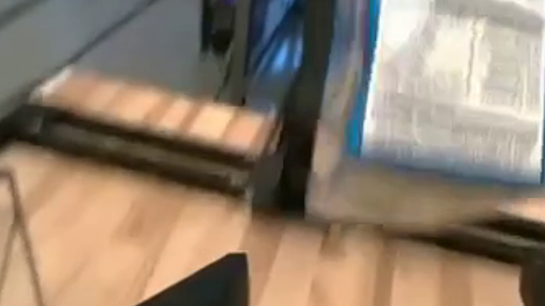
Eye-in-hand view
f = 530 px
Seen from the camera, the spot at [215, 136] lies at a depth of 767 millimetres.
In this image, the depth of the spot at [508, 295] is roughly 607 millimetres.
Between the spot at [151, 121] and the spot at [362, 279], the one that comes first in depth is the spot at [362, 279].
